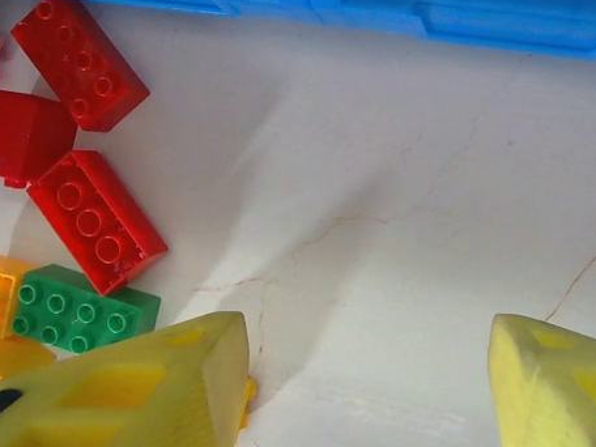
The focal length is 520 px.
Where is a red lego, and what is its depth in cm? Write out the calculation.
Location: (60, 37)
Opposite edges: (36, 6), (121, 117)
Apparent size = √((121 − 36)² + (117 − 6)²) = 140 px
Physical size ≈ 6.5 cm
Depth = focal length × physical size ÷ apparent size = 520 × 6.5 ÷ 140 = 24.1 cm
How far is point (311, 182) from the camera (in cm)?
24.8
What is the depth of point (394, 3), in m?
0.187
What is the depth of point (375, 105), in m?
0.244
